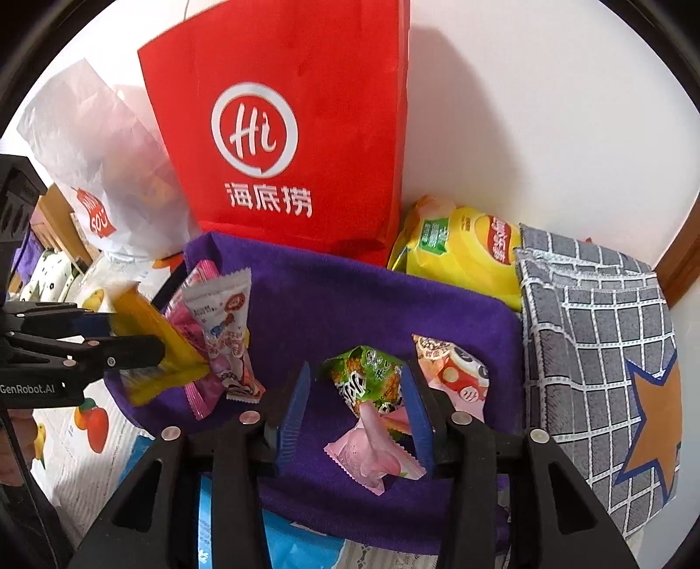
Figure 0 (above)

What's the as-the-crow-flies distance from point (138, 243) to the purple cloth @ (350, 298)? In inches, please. 11.3
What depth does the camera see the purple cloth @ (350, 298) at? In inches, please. 9.8
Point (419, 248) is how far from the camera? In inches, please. 9.6
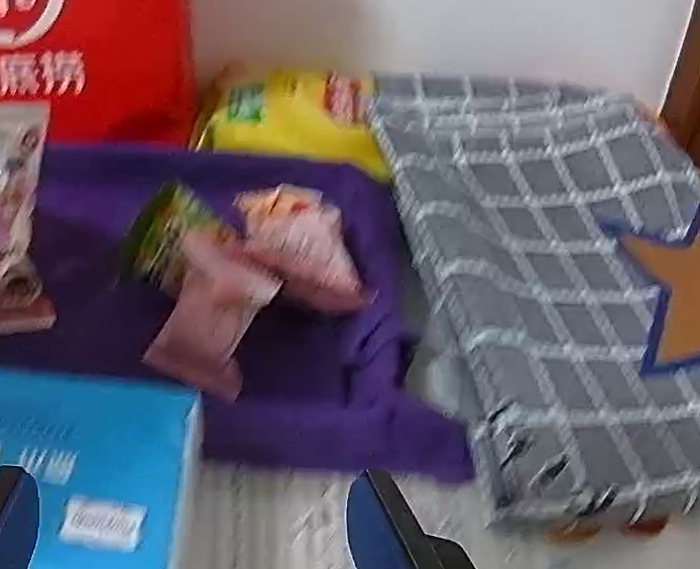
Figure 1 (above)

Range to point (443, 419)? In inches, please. 11.0
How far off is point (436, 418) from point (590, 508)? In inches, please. 3.3
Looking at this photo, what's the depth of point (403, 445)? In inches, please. 10.6
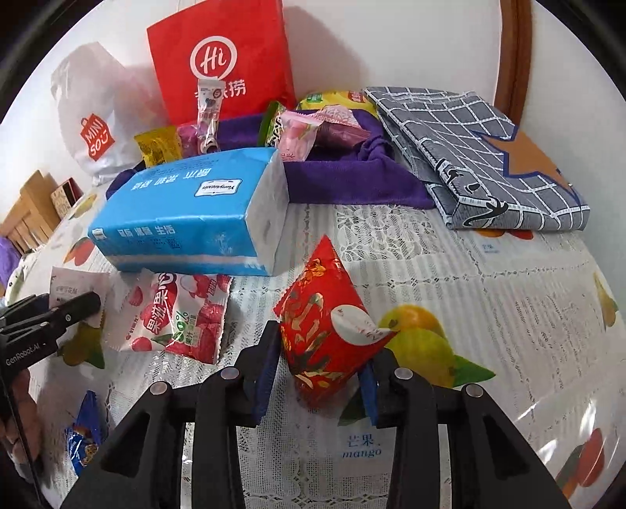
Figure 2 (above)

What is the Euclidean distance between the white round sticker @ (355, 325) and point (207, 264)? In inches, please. 4.3
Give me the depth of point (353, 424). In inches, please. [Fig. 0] 7.3
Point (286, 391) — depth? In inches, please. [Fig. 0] 3.6
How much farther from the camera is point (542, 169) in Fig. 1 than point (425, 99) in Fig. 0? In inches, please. 9.0
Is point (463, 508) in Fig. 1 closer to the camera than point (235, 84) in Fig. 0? No.
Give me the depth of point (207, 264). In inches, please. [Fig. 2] 5.7
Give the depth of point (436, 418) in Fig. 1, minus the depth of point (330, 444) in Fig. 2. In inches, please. 7.5
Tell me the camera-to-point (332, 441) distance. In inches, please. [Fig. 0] 7.0
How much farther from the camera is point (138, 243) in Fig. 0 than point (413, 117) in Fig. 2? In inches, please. 1.6
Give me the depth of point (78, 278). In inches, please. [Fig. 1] 13.2
